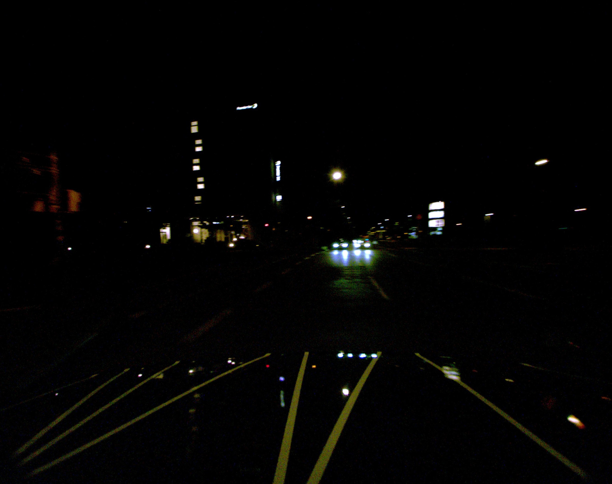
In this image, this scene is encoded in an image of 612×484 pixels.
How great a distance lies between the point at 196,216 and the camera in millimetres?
30087

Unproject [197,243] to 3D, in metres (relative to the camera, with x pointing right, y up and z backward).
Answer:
(-14.50, 0.12, -28.50)

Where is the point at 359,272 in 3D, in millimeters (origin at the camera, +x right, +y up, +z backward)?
(2387, -1301, -9922)

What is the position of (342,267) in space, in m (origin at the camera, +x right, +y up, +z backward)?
(1.92, -1.23, -11.62)

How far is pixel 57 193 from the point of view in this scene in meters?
5.32

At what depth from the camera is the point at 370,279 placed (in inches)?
321

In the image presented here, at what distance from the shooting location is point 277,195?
3343cm

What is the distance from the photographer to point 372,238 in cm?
7415

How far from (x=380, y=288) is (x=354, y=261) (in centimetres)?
779

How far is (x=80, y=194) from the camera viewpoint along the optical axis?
24743 millimetres

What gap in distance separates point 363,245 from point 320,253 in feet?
36.4

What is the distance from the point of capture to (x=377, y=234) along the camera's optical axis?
56662mm

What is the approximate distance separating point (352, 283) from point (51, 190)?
8.66 metres

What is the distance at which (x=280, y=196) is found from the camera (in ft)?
107

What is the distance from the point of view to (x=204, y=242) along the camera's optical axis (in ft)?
110
